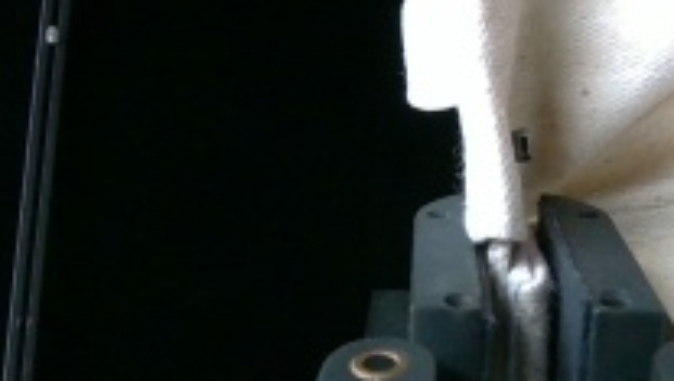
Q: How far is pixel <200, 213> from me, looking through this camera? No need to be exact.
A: 115 centimeters.
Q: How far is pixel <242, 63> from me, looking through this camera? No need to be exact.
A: 118 centimeters.
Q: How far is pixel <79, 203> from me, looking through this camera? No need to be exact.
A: 110 centimeters.
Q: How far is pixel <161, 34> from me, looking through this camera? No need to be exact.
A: 114 centimeters.
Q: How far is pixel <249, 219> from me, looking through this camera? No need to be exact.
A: 117 centimeters.
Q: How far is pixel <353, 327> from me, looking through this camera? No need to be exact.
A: 121 centimeters.
